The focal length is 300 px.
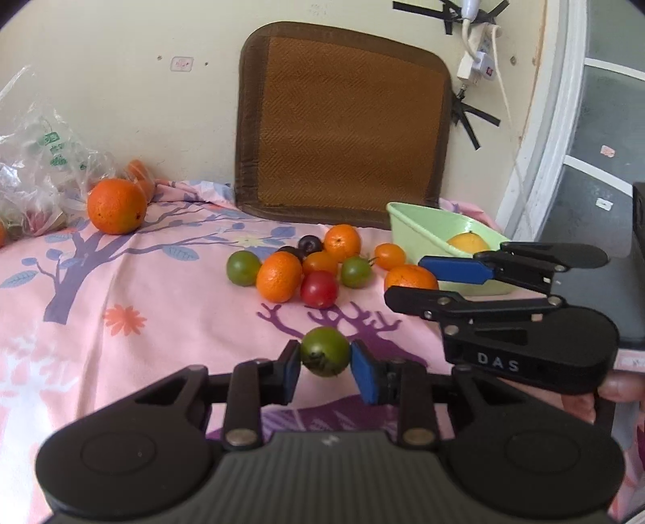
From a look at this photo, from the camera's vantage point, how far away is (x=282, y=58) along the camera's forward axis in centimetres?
36.2

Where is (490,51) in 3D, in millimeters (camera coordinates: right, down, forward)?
(329, -462, 418)

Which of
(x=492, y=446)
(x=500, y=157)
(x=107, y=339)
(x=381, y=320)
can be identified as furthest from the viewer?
(x=500, y=157)

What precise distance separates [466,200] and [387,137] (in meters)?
0.28

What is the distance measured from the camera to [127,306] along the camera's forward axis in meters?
0.18

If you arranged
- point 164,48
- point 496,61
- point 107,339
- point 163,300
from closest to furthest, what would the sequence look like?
1. point 107,339
2. point 163,300
3. point 164,48
4. point 496,61

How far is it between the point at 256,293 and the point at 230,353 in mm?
71

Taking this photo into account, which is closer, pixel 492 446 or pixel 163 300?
pixel 492 446

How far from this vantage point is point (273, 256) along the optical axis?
0.726ft

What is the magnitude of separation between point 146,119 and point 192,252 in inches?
11.00

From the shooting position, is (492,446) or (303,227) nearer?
(492,446)

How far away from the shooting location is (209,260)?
263 mm

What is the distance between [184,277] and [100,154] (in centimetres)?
21.7

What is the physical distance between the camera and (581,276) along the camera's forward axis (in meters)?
0.14

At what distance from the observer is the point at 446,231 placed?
1.425ft

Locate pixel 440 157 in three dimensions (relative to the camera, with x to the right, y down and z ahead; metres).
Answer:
(0.215, -0.234, 0.527)

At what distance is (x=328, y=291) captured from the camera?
22.8 centimetres

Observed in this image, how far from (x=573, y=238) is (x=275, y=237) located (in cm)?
63.6

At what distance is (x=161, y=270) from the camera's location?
23.0 centimetres

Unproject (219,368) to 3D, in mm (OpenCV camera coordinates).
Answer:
(-64, 53, 162)

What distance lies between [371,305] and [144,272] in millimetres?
199

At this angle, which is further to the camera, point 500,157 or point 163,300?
point 500,157

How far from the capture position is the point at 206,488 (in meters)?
0.04
